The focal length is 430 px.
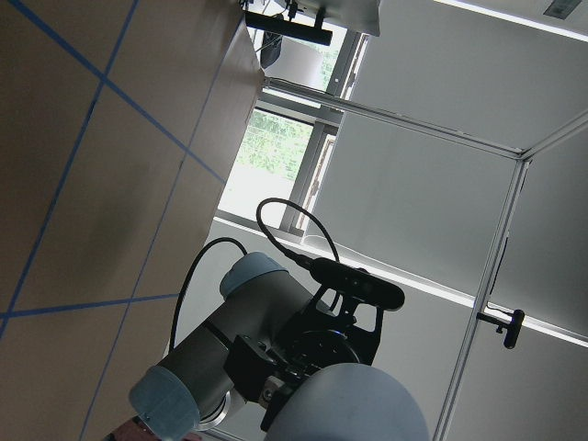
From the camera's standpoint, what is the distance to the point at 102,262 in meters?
0.870

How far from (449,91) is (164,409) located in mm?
2450

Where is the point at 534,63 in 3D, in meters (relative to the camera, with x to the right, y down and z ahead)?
(1.367, -0.902, 2.418)

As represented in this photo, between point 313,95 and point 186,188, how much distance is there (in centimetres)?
58.8

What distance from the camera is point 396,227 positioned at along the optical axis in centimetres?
239.8

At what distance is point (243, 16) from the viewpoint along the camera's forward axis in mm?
1143

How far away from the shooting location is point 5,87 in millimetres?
513

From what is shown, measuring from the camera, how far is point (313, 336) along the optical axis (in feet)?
1.330

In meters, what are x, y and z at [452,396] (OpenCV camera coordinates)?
(0.500, 0.549, 1.343)

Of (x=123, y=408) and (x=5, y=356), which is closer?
(x=5, y=356)

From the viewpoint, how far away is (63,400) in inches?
35.21

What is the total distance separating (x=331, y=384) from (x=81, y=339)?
0.790m

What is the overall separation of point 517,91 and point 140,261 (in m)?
2.305

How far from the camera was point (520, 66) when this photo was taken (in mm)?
2425

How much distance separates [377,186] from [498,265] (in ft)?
3.770

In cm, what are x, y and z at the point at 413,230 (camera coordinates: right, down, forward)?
(67.0, 4.4, 238.5)

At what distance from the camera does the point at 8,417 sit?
2.395ft

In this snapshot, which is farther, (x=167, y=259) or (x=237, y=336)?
(x=167, y=259)

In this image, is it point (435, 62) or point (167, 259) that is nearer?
point (167, 259)

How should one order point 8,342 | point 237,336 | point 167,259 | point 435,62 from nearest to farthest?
point 237,336, point 8,342, point 167,259, point 435,62

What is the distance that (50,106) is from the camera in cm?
59.5

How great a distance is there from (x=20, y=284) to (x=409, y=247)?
2.027 m

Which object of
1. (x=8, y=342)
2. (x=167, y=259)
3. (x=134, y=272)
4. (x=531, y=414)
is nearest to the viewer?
(x=8, y=342)
